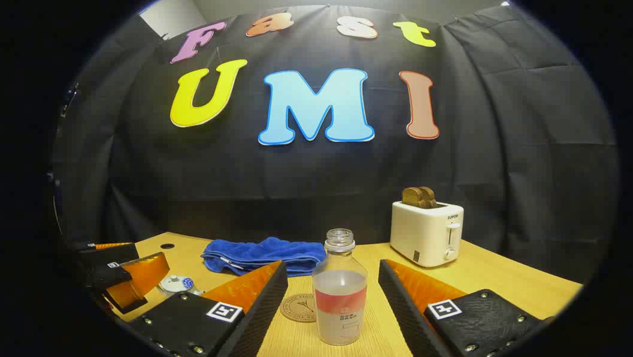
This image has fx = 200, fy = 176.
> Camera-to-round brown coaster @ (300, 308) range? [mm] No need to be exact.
Close to 268 mm.
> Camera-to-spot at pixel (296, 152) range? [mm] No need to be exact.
Close to 636 mm.
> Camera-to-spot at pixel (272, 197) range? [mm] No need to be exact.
Close to 635 mm.
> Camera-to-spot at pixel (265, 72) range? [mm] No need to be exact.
Close to 647 mm.
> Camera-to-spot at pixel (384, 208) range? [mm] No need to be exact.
Close to 625 mm.
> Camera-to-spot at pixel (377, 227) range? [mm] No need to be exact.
Close to 624 mm.
